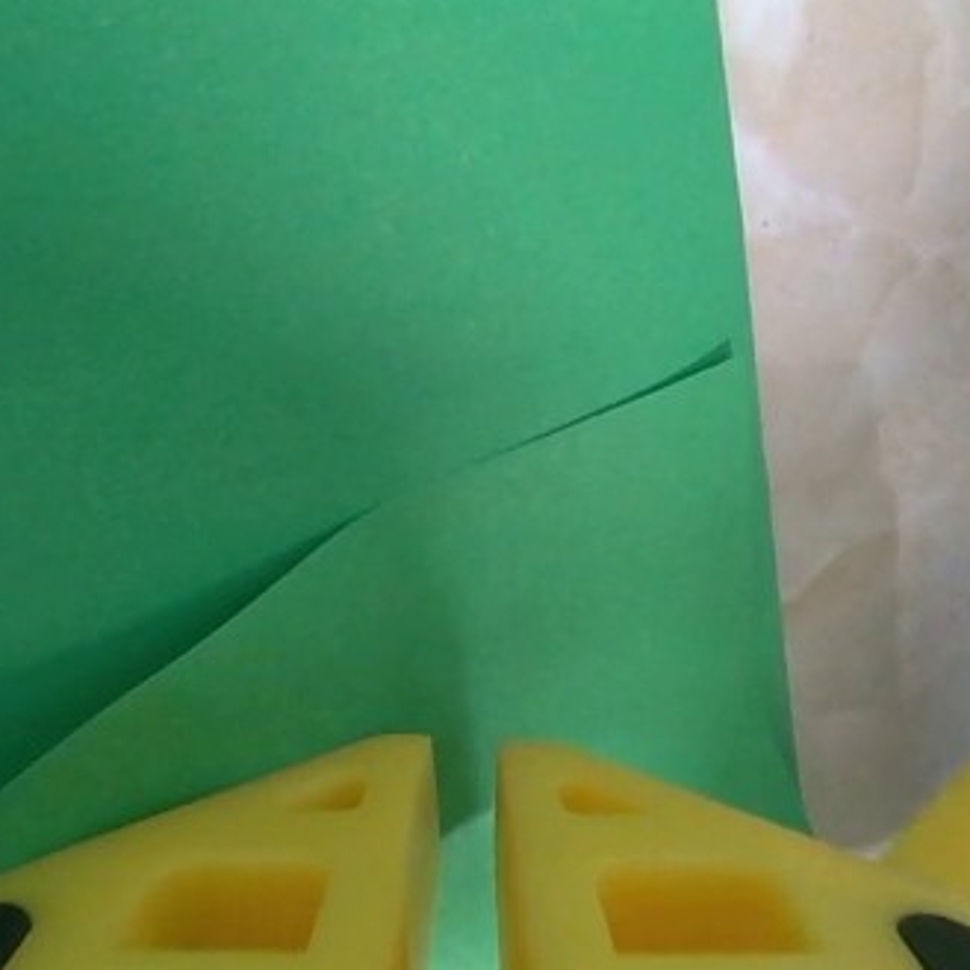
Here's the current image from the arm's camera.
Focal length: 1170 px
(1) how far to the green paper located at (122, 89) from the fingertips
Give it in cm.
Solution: 6.0 cm away.
